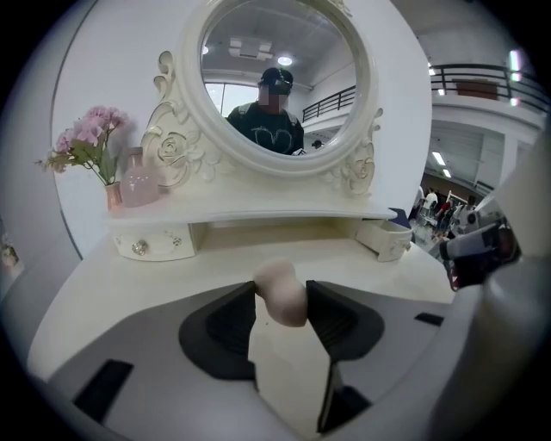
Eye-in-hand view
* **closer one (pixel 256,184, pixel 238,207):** pixel 238,207
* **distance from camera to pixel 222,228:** 31 centimetres
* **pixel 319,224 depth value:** 41 centimetres
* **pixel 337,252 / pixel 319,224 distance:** 14 centimetres
